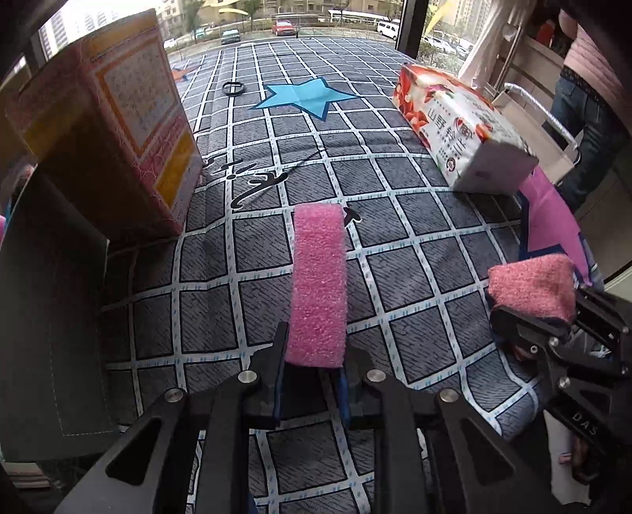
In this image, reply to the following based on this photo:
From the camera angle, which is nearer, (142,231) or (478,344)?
(478,344)

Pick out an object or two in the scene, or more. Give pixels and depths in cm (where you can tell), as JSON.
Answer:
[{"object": "pink sponge", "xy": [318, 285], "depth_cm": 9.2}, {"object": "box", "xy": [106, 118]}, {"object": "cloth", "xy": [415, 237], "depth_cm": 15.2}]

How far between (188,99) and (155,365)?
0.336 m

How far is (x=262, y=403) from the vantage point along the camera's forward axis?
2.77 inches

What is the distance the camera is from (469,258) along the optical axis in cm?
14.7

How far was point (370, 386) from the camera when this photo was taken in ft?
0.242

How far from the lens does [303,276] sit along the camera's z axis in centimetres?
9.4

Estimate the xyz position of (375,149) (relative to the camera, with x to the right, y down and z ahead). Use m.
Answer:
(0.058, -0.107, 0.191)

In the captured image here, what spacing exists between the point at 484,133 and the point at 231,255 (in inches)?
7.83

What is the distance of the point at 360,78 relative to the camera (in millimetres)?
265

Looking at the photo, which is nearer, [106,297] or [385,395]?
[385,395]

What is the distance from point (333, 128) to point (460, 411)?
235 mm

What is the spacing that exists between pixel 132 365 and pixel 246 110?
26.2 cm

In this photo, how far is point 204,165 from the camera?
18.5cm

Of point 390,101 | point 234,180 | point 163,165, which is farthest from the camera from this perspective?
point 390,101

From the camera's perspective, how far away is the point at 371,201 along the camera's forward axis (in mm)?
165

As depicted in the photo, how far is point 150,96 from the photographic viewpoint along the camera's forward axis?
88 millimetres

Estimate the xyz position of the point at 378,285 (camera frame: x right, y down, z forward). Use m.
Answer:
(0.040, 0.009, 0.139)
